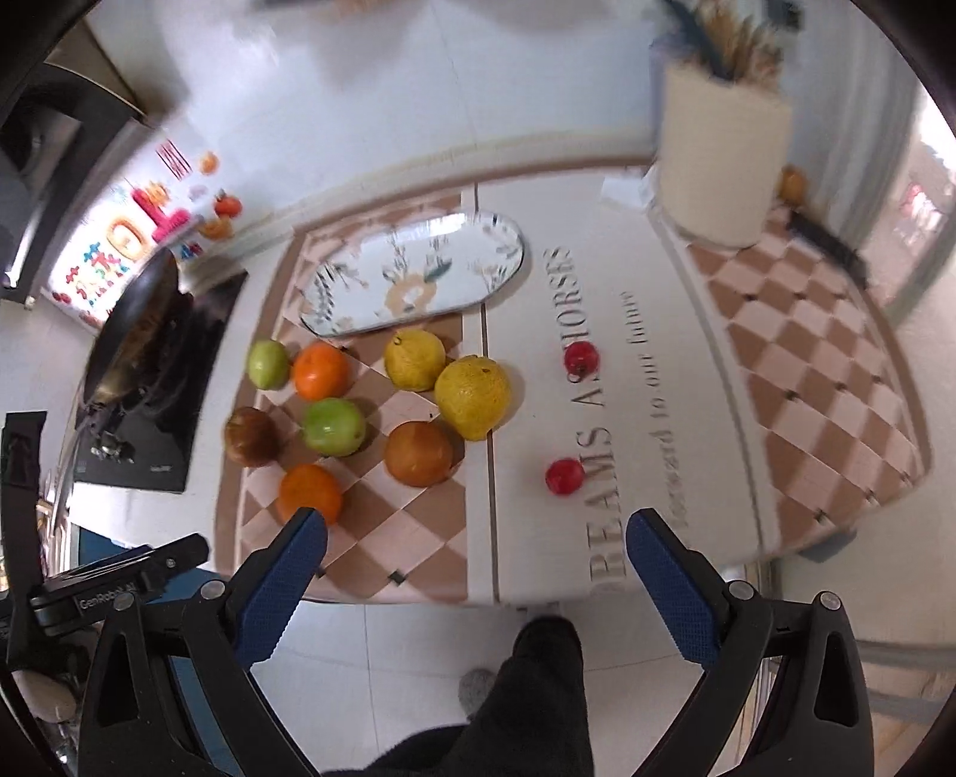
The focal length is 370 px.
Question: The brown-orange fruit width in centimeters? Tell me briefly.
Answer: For the brown-orange fruit, the width is 5.5 cm.

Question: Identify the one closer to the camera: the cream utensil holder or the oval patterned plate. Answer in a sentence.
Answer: Checking the cream utensil holder against the oval patterned plate, the one with less depth is the cream utensil holder.

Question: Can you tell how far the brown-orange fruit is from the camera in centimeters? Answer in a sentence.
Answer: Along the camera's viewing axis, the brown-orange fruit is 28.0 cm out.

